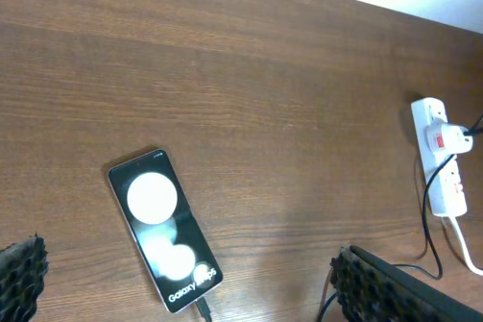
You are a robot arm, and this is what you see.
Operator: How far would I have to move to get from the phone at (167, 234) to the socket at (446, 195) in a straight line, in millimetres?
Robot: 481 mm
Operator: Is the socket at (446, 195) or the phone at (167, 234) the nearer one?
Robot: the phone
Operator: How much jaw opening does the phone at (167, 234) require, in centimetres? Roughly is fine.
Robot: 7 cm
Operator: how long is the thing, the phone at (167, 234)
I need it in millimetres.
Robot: 164 mm
